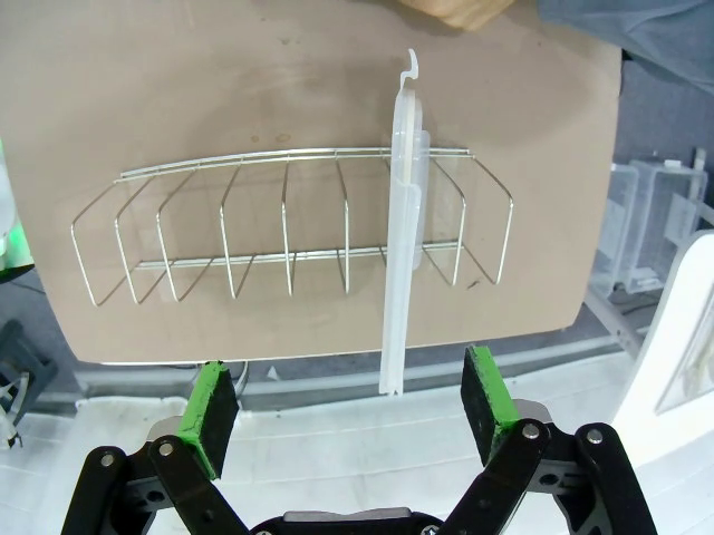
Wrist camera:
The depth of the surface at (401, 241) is 19.3 centimetres.
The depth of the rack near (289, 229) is 34.3 centimetres.
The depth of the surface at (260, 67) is 28.0 centimetres.
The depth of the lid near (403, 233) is 19.1 centimetres.
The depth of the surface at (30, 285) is 139.9 centimetres.
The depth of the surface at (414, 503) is 123.0 centimetres.
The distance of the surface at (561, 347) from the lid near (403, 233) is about 178.1 centimetres.
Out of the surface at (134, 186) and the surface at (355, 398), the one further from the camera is the surface at (355, 398).
